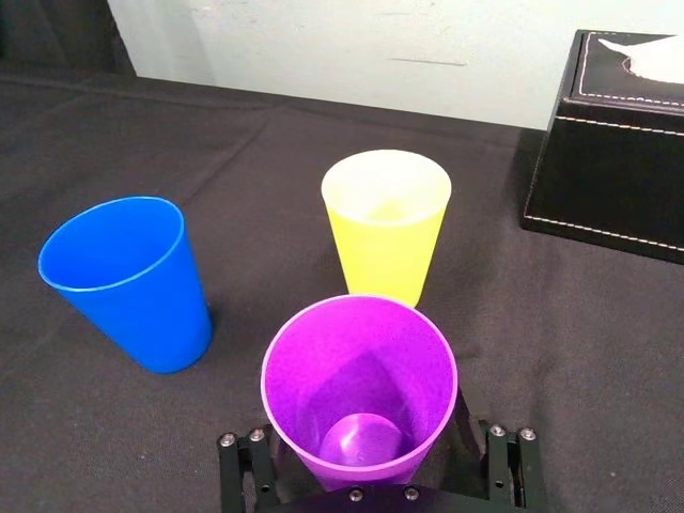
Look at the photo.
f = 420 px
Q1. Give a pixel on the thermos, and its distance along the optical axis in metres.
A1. Thermos not visible.

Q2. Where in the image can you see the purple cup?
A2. 360,397

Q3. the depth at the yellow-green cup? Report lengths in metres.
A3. 0.19 meters.

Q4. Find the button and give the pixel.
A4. Not visible.

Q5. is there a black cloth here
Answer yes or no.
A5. Yes.

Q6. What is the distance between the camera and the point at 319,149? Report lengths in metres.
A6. 0.39 meters.

